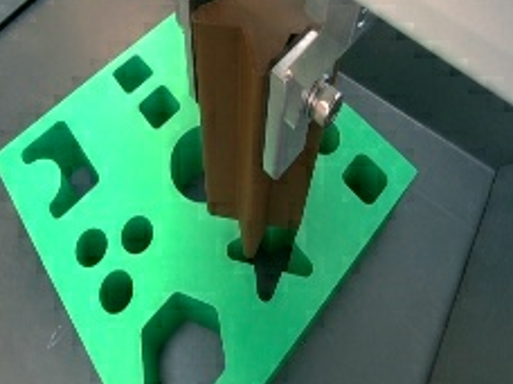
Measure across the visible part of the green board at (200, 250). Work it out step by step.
Real span ≈ 23.6 cm
Endpoints: (36, 123), (302, 329)
Span in pixels = √((302 - 36)² + (329 - 123)²) = 336 px
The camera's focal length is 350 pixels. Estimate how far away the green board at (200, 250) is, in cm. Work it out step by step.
Depth = focal length · real span / span in pixels = 350 · 23.6 / 336 = 24.6 cm
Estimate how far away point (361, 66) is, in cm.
34.3
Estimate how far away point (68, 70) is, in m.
0.375
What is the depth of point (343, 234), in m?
0.237
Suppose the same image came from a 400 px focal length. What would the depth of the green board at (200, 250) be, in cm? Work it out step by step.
Depth = focal length · real span / span in pixels = 400 · 23.6 / 336 = 28.1 cm
